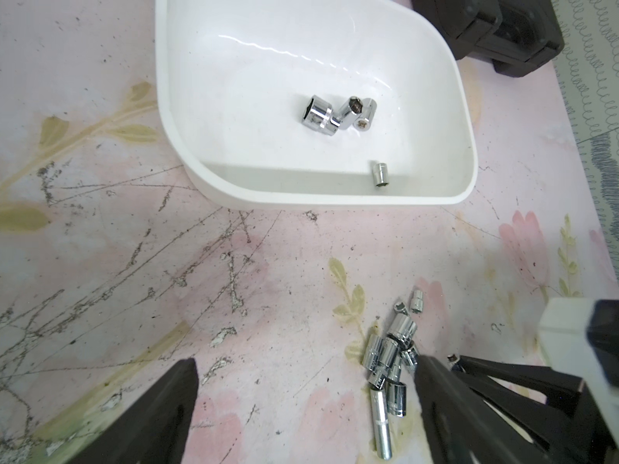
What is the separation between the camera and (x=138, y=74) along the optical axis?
18.8 centimetres

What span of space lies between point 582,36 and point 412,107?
0.563 meters

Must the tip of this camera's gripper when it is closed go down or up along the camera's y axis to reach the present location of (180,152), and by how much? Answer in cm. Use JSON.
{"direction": "up", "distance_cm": 8.5}

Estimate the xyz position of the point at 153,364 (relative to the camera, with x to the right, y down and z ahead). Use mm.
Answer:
(-97, 77, 162)

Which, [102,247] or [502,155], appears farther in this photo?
[502,155]

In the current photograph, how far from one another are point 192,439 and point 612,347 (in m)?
0.233

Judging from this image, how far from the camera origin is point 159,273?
0.172 m

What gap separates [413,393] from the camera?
23.9cm

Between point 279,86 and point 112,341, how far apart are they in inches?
8.72

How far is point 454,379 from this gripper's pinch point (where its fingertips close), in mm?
48

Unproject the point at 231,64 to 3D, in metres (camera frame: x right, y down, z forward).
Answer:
(-0.067, -0.133, 0.217)

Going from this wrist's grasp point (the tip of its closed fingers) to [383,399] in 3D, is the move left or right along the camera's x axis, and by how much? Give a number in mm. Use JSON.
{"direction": "right", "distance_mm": 61}

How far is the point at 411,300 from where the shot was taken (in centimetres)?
25.8

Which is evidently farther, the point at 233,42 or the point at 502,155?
the point at 502,155

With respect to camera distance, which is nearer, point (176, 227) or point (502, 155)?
point (176, 227)

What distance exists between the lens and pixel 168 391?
7.8 cm

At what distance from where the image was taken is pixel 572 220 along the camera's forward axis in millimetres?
434

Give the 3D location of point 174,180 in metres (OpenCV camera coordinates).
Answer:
(-0.097, -0.035, 0.186)

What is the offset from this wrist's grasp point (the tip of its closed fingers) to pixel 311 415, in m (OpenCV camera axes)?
(0.002, 0.079, 0.101)

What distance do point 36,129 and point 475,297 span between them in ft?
1.326

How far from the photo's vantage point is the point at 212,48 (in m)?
0.211

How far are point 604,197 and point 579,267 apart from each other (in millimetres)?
238

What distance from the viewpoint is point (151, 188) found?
178mm

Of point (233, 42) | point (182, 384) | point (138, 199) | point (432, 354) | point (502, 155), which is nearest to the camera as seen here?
point (182, 384)

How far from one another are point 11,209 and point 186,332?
0.119 meters

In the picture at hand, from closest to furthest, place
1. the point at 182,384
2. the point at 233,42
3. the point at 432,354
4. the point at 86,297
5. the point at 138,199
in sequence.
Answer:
1. the point at 182,384
2. the point at 86,297
3. the point at 138,199
4. the point at 233,42
5. the point at 432,354

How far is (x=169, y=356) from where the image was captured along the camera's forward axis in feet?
0.545
